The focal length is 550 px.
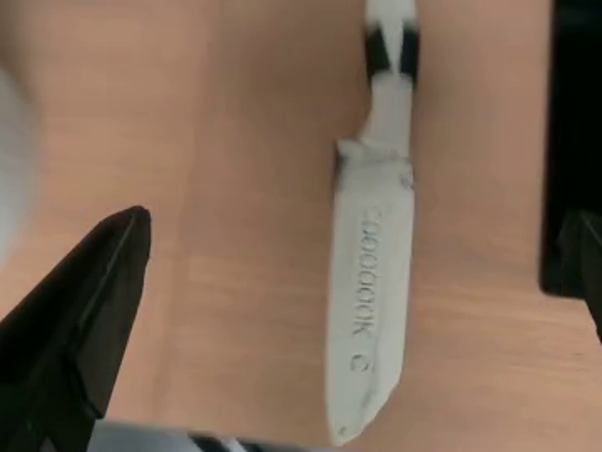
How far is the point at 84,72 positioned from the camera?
325mm

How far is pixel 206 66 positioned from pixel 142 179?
0.248 feet

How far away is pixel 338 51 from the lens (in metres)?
0.313

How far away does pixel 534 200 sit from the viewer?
0.290 meters

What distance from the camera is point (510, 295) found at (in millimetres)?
282

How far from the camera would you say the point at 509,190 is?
292 mm

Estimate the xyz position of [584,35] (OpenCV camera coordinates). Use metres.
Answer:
(0.160, -0.107, 0.301)

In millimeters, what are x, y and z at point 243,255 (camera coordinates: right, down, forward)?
(-31, 16, 297)

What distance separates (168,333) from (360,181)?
0.429ft

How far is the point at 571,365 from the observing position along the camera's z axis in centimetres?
27.5

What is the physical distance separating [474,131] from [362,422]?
16.7 centimetres

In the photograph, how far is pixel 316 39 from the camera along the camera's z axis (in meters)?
0.316

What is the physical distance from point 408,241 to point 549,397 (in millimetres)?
108

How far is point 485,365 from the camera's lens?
278 mm

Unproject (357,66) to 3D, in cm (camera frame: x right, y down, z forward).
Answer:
(3.2, -9.1, 31.1)

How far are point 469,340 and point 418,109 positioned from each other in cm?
12.8

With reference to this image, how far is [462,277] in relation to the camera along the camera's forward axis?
286mm

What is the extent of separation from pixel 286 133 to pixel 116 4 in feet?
0.438
